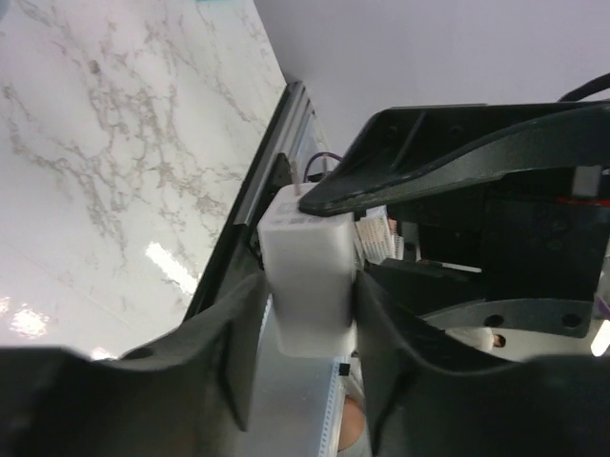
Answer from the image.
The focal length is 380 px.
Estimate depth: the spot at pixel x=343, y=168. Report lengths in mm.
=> 155 mm
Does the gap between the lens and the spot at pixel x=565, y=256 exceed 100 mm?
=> yes
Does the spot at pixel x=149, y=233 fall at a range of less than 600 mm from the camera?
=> yes
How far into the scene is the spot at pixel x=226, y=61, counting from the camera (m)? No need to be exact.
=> 0.51 m
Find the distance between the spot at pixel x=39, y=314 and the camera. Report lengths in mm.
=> 267 mm
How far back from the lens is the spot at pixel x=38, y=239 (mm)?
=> 269 mm
